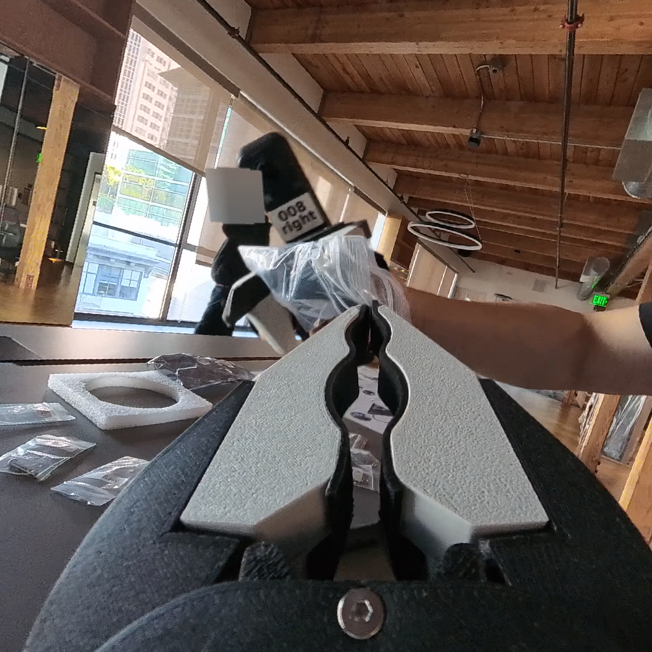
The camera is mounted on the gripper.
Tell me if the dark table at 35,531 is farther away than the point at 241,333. no
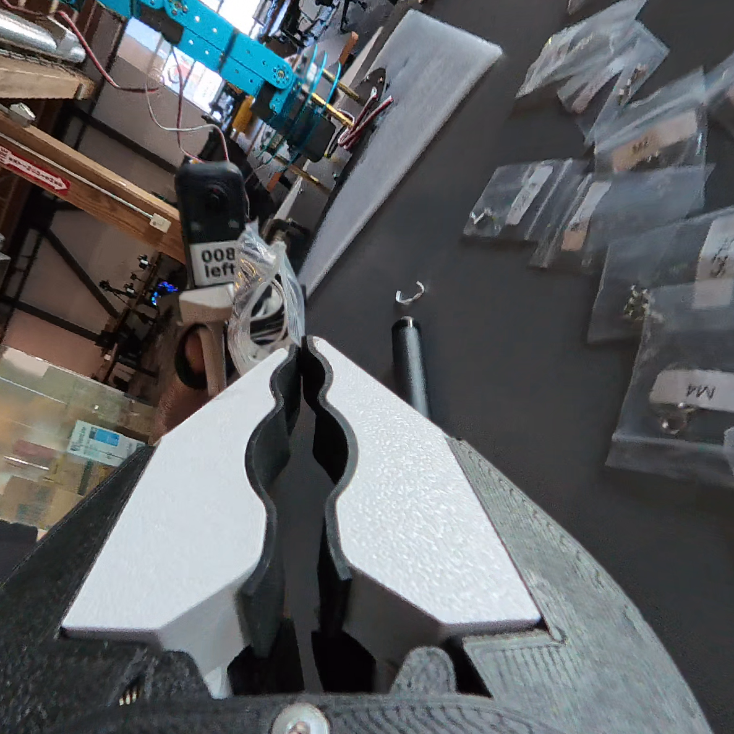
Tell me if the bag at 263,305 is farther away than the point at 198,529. yes
